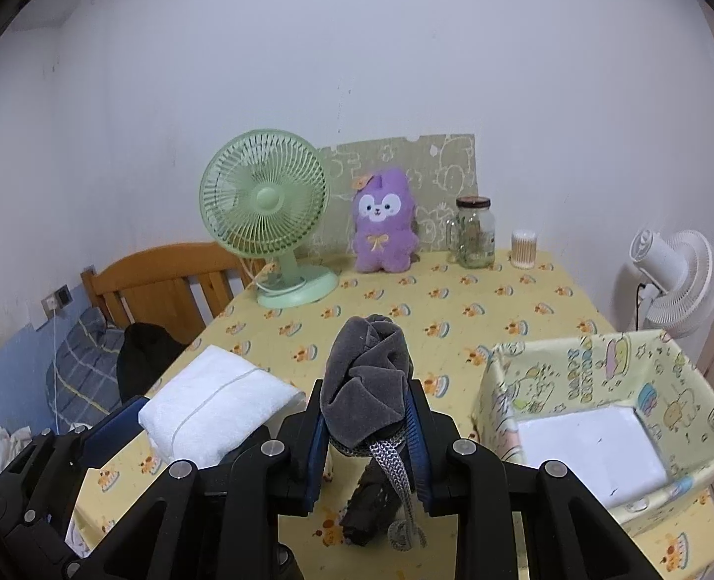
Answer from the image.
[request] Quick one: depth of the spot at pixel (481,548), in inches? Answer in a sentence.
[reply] The spot at pixel (481,548) appears at a camera distance of 1.5in.
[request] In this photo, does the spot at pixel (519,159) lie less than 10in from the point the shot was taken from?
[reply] No.
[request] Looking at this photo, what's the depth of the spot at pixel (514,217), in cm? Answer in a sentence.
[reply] The camera is separated from the spot at pixel (514,217) by 65.7cm.
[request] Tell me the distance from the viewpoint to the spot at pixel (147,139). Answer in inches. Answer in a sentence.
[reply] The z-distance from the camera to the spot at pixel (147,139) is 27.7in.
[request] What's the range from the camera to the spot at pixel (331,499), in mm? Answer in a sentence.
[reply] The spot at pixel (331,499) sits 219mm from the camera.
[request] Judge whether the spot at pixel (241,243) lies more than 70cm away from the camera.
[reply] No.
